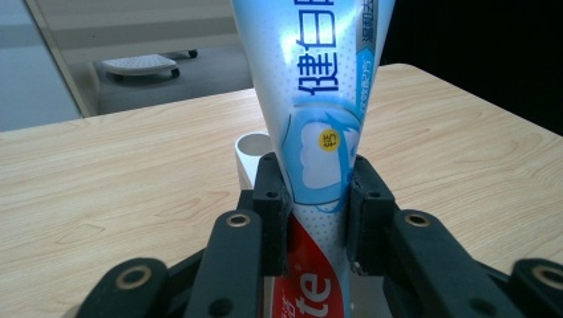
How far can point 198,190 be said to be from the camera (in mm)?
256

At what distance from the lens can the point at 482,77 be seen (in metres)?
1.09

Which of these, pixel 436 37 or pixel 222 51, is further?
pixel 222 51

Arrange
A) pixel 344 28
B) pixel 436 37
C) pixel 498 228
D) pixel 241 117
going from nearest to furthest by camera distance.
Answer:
pixel 344 28
pixel 498 228
pixel 241 117
pixel 436 37

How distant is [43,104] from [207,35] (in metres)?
0.77

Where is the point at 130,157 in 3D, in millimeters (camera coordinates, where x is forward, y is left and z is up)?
(290, 153, 2)

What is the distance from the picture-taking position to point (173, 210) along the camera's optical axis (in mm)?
238

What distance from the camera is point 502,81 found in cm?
102.2

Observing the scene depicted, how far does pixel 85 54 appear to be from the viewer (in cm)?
119.9

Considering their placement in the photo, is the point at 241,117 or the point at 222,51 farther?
the point at 222,51

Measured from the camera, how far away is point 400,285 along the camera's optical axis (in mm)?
71

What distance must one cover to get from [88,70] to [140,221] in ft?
5.67

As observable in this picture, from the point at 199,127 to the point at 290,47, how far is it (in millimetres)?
275

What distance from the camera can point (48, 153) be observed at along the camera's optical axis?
11.50 inches

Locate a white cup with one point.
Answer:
[256, 155]

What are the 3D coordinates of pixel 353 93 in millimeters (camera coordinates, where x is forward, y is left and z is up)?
(80, -20, 18)

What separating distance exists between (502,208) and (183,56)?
2.27 metres

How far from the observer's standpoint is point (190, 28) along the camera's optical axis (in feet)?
4.28

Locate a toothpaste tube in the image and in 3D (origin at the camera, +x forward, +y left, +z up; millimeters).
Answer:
(319,119), at (80, -10, 11)
